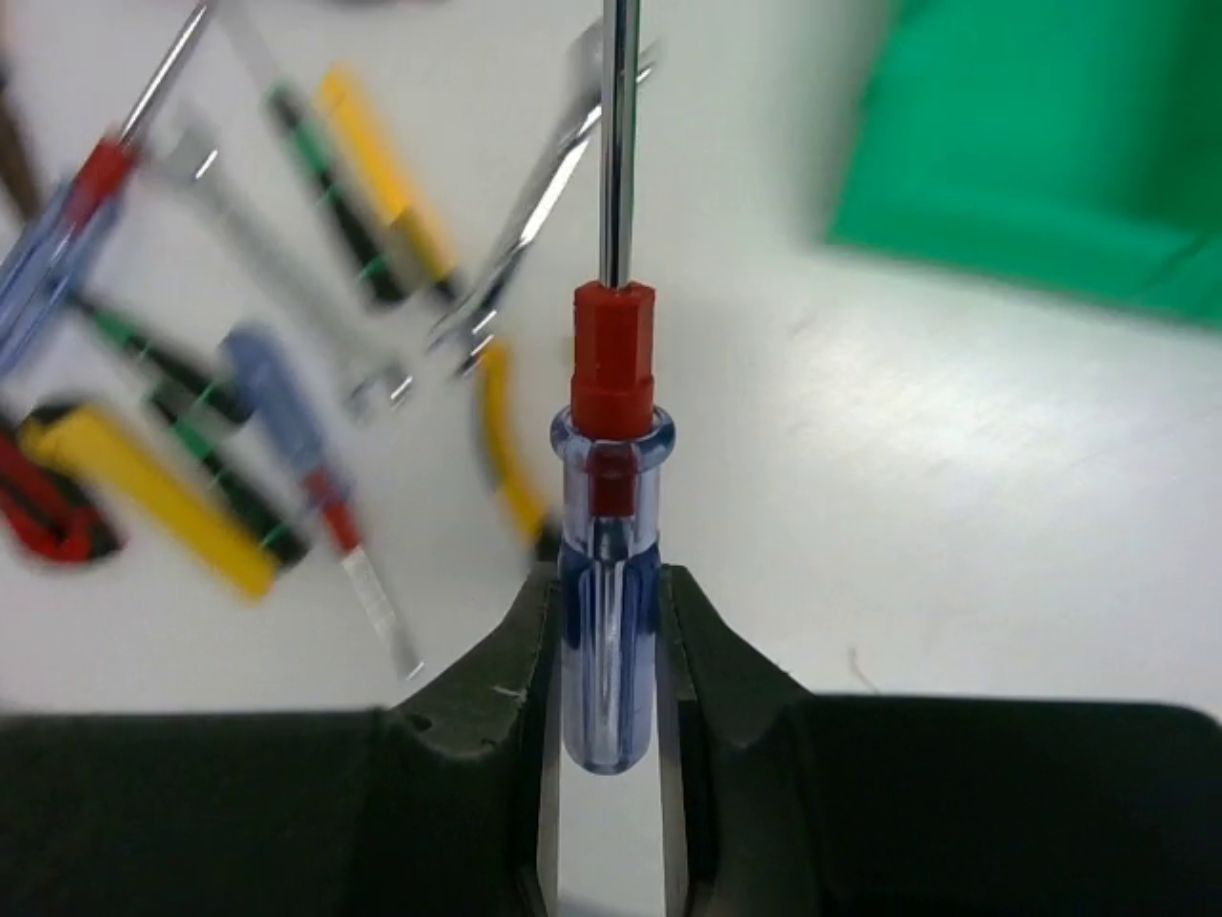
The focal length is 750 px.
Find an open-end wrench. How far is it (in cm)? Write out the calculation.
Pixel: (367, 363)
Opposite edges: (174, 146), (393, 406)
Size in pixels = √((393 − 174)² + (406 − 146)²) = 340 px
True size ≈ 14.2 cm
Distance from the camera = focal length × true size / size in pixels = 750 × 14.2 / 340 = 31.3 cm
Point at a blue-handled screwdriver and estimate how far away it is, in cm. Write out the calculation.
Pixel: (264, 377)
Opposite edges: (238, 328), (418, 671)
Size in pixels = √((418 − 238)² + (671 − 328)²) = 387 px
True size ≈ 16.6 cm
Distance from the camera = focal length × true size / size in pixels = 750 × 16.6 / 387 = 32.2 cm
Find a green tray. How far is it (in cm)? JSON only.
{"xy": [1041, 134], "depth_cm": 26.5}
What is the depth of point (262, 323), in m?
0.317
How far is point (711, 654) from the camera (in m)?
0.096
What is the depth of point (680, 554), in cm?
30.5
